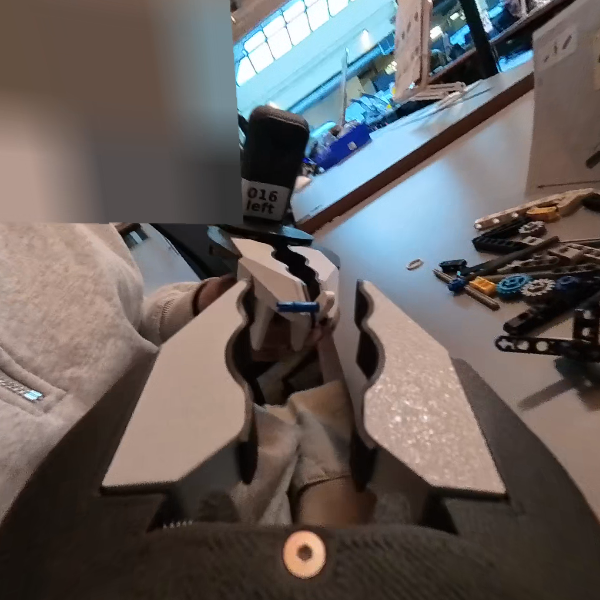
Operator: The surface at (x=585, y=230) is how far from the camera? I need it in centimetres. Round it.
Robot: From the viewpoint of this photo, the surface at (x=585, y=230) is 24 cm away.
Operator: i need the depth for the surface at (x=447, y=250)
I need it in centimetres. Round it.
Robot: The camera sees the surface at (x=447, y=250) at a depth of 34 cm.
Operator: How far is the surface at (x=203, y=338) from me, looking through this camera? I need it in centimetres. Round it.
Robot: The distance from the camera to the surface at (x=203, y=338) is 10 cm.
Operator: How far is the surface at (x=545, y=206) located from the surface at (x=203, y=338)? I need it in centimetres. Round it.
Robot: From the surface at (x=545, y=206) to the surface at (x=203, y=338) it is 32 cm.
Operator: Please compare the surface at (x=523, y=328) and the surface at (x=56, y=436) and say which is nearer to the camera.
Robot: Looking at the surface at (x=523, y=328) and the surface at (x=56, y=436), what sits nearer the lens is the surface at (x=56, y=436).
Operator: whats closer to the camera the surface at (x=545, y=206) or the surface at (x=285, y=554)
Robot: Comparing the surface at (x=545, y=206) with the surface at (x=285, y=554), the nearer to the camera is the surface at (x=285, y=554).
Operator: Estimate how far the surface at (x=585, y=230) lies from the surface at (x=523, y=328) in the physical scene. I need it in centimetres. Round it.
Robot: Straight-line distance, the surface at (x=523, y=328) to the surface at (x=585, y=230): 11 cm.
